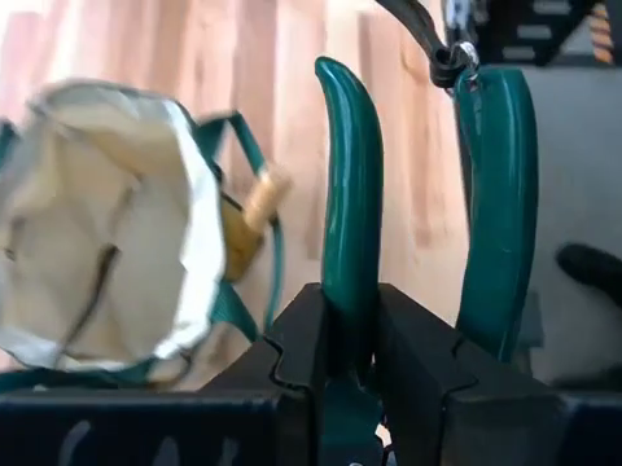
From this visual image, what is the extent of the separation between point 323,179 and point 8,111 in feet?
1.080

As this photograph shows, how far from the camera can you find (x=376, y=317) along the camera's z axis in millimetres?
92

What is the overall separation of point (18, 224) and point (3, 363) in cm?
15.7

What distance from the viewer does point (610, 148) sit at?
142.2cm

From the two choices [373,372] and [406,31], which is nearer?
[373,372]

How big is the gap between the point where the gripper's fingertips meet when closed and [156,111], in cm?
22.2

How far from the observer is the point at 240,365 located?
65 mm

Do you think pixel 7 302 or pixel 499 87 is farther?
pixel 7 302

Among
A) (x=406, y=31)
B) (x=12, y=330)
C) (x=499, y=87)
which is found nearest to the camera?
(x=499, y=87)

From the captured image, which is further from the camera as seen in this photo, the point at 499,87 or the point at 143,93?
the point at 143,93

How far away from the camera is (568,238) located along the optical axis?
1313mm

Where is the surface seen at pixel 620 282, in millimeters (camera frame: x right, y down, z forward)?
(865, 140, 1169)

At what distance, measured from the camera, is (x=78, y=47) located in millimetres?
448

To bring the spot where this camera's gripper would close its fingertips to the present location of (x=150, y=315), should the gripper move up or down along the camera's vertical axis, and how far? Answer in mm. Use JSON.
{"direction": "down", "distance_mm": 52}

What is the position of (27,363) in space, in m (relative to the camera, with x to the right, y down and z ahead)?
(-0.144, 0.066, 0.210)

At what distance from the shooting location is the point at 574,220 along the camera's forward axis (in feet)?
4.373

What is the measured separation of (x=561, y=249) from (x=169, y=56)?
50.59 inches

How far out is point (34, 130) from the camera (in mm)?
265

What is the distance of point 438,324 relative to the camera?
7.9 cm

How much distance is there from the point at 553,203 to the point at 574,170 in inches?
6.01

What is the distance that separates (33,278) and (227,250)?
0.449 feet

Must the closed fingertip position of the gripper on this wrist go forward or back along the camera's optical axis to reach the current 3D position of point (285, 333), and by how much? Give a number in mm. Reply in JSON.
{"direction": "back", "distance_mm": 34}

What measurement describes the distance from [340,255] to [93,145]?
11.23 inches

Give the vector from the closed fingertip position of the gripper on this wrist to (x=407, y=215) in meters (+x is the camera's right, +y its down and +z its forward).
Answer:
(0.083, -0.037, 0.292)

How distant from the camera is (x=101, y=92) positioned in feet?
0.899

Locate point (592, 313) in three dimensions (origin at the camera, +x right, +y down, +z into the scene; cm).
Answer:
(83.3, 24.0, 123.4)

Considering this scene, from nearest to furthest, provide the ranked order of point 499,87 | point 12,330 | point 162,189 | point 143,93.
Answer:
point 499,87 < point 12,330 < point 143,93 < point 162,189
